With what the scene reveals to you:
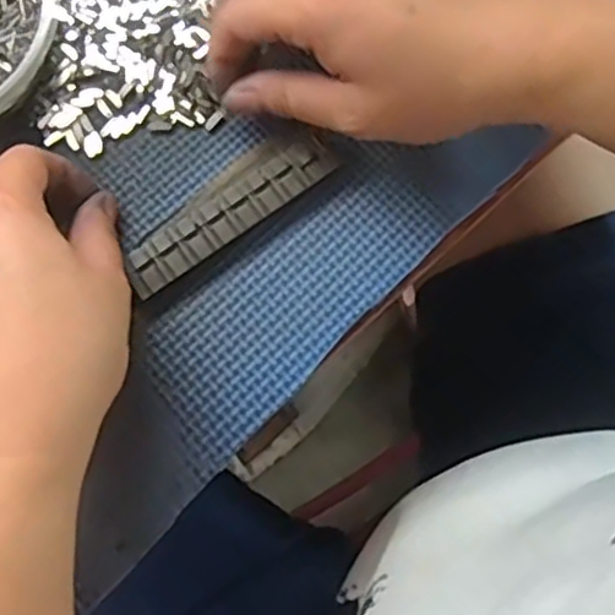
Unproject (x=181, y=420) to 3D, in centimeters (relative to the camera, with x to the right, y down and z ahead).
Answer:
(-4.8, 4.3, 30.4)

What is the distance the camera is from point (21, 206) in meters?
0.25

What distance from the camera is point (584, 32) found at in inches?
10.39

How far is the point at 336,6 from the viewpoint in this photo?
0.878 ft

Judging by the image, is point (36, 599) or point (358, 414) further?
point (358, 414)

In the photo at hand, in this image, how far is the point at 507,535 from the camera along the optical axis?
340 mm

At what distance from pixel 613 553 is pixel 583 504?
6.6 centimetres

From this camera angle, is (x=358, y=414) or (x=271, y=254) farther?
(x=358, y=414)

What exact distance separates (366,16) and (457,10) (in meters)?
0.03

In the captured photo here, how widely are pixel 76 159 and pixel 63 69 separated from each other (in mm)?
44

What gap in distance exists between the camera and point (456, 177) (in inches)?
13.41

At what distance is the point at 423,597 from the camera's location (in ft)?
1.04

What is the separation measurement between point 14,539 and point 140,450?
3.15 inches

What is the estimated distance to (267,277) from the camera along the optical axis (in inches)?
12.70

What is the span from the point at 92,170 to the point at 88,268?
7.9 centimetres

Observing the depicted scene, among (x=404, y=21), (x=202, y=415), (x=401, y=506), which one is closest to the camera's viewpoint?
(x=404, y=21)

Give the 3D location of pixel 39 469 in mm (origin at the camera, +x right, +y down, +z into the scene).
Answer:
(-77, 46, 228)

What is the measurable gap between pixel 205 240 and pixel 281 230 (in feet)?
0.11

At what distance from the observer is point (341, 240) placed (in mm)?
328

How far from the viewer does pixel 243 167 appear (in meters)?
0.33

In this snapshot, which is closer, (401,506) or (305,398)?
(401,506)

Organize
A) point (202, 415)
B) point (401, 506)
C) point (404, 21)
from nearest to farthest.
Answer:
point (404, 21)
point (202, 415)
point (401, 506)

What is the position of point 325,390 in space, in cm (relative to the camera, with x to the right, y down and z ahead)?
(2.2, 10.8, 108.2)
